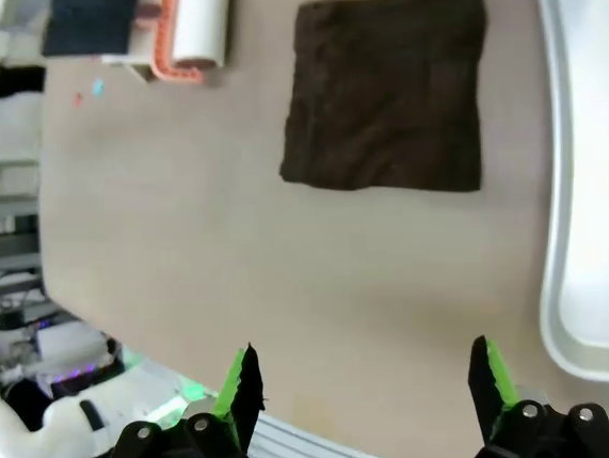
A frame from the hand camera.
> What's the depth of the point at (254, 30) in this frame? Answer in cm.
33.2 cm
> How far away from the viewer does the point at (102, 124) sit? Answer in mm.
465 mm
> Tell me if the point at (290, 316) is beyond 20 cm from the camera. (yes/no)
Yes
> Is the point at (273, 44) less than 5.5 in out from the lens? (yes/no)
No
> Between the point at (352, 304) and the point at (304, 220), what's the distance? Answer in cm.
7.9 cm
